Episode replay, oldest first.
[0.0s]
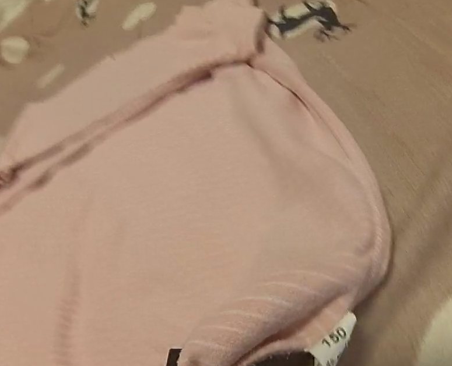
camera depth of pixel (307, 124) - 20.4 centimeters.
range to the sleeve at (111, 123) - 30.7 centimeters.
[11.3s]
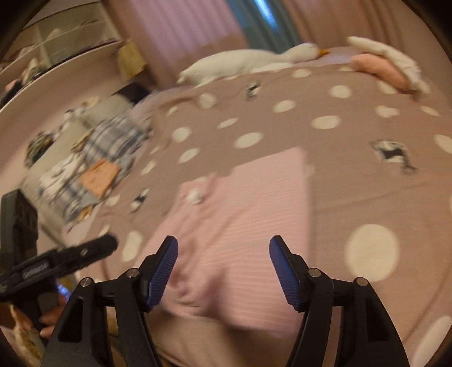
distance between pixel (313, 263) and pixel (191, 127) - 63.9 centimeters.
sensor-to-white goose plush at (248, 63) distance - 65.2 centimeters.
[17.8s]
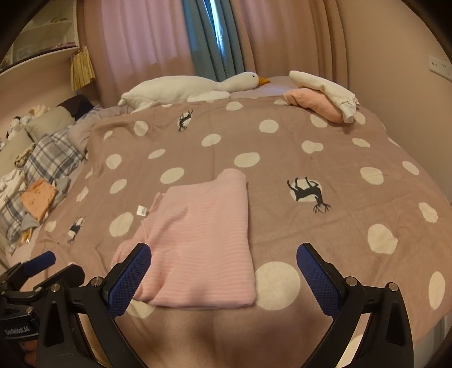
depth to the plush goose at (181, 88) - 71.7 centimeters.
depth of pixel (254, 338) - 15.0 centimeters.
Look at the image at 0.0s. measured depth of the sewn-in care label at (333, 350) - 10.1 centimeters.
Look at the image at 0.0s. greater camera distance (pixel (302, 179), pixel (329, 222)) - Pixel (302, 179).
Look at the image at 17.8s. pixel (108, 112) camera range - 94.2 centimeters.
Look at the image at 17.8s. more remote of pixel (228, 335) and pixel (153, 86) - Pixel (153, 86).
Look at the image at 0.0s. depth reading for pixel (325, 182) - 16.3 centimeters.
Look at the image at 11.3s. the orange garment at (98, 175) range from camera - 68.6 centimeters.
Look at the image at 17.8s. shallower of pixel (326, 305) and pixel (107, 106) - Pixel (326, 305).
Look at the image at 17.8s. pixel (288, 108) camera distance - 56.7 centimeters.
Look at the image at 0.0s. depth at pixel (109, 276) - 18.6 centimeters.
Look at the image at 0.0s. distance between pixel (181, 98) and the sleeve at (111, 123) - 6.9 centimeters.
